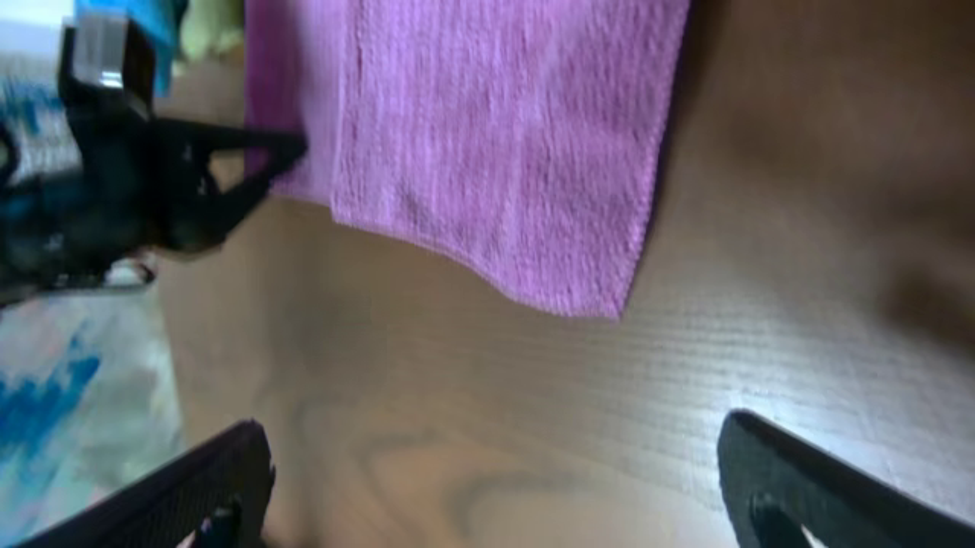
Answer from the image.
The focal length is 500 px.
The horizontal direction the blue cloth at (160, 22) must move in the image to reach the lilac cloth at (479, 107) is right.
the depth move for the blue cloth at (160, 22) to reach the lilac cloth at (479, 107), relative to the camera, is closer
Vertical direction of the blue cloth at (160, 22) from the lilac cloth at (479, 107) in the frame: up
